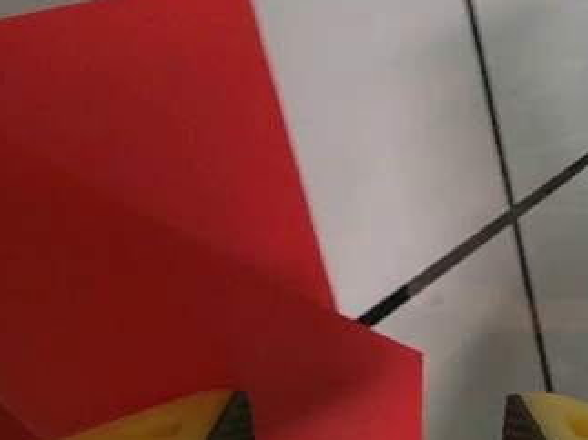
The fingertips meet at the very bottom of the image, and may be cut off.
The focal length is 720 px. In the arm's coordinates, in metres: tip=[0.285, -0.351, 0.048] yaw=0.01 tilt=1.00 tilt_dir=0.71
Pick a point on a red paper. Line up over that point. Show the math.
Red paper: at (70, 302)
Going straight down, the gripper lands at: (221, 390)
Offset right in the image: about -0.027 m
Offset up in the image: about 0.015 m
Image right, in the arm's axes = (cos(yaw), sin(yaw)) = (cos(0.01), sin(0.01)) = (1.000, 0.010)
Image up, in the arm's axes = (-sin(yaw), cos(yaw)) = (-0.010, 1.000)
Move = offset right * image right + offset up * image up = -0.027 * (1.000, 0.010) + 0.015 * (-0.010, 1.000) = (-0.027, 0.015) m
Goal = tip + move = (0.285, -0.351) + (-0.027, 0.015) = (0.258, -0.336) m
Distance to move = sqrt((-0.027)^2 + 0.015^2) = 0.031 m
Already lined up (within 0.02 m)? 0.031 >= 0.02, so no
